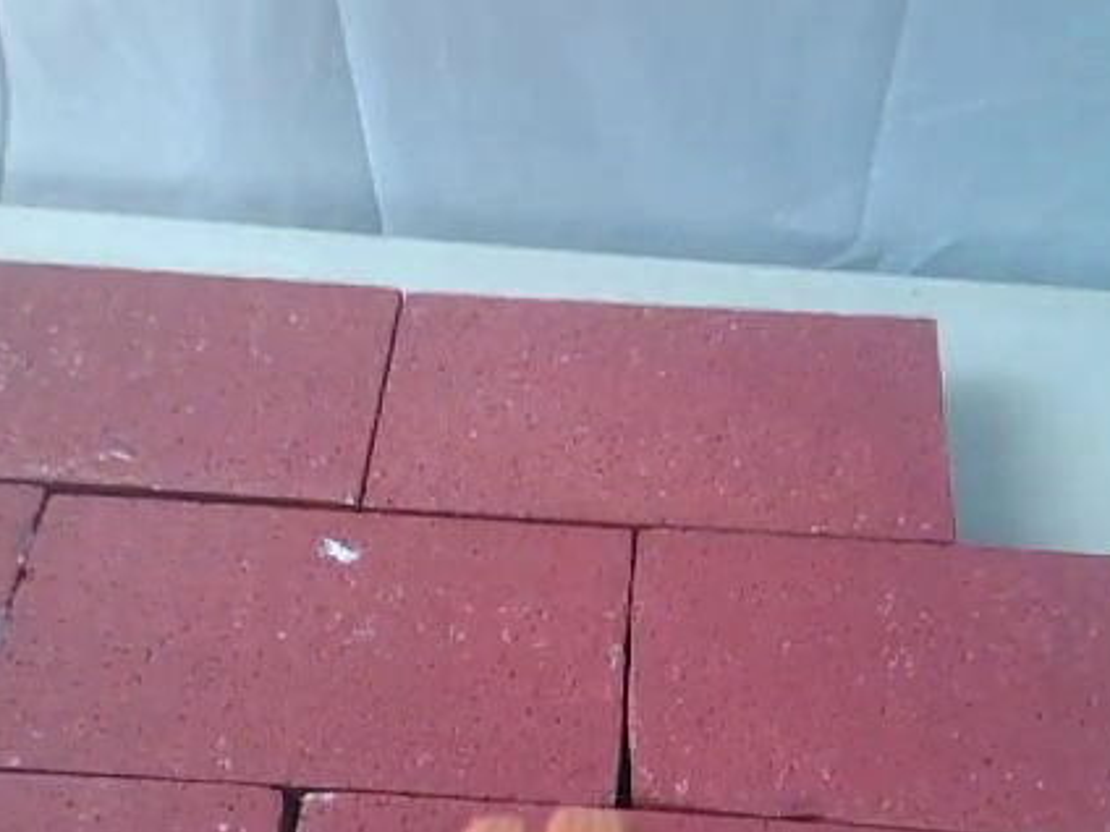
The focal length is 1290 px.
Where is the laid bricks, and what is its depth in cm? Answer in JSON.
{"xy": [312, 652], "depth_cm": 49.1}
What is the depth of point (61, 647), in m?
0.49
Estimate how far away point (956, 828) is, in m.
0.45
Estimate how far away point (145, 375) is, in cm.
56.3
